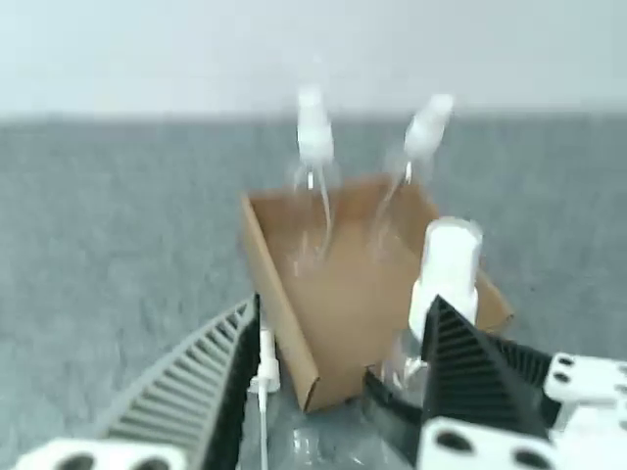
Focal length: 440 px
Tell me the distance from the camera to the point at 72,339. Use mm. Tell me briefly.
Looks like 336mm.

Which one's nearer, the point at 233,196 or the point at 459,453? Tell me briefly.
That's the point at 459,453.

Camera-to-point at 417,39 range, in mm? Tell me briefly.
Depth: 522mm.

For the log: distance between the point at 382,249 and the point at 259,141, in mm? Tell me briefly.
It comes to 183mm.

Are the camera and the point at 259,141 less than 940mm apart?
yes

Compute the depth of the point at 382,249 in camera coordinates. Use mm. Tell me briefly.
423mm, roughly.

